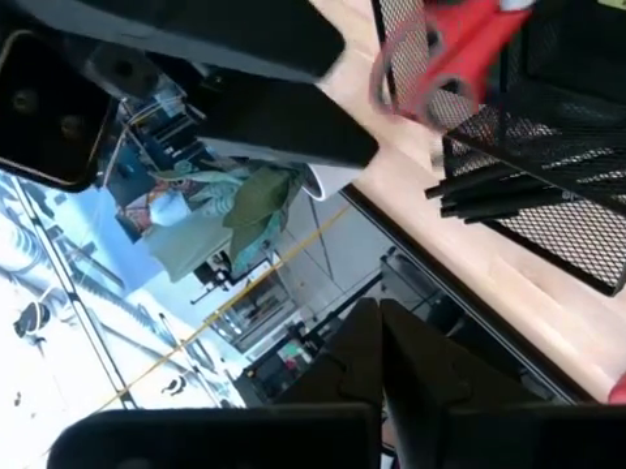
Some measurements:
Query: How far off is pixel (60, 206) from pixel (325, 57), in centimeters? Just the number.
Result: 540.4
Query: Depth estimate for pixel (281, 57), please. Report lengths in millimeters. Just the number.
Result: 104
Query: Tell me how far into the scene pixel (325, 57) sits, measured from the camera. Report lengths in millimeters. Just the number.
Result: 107
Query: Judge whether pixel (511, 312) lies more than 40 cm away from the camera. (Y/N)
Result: Y
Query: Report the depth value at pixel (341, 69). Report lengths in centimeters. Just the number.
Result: 48.0
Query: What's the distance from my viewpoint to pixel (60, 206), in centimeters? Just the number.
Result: 474.6
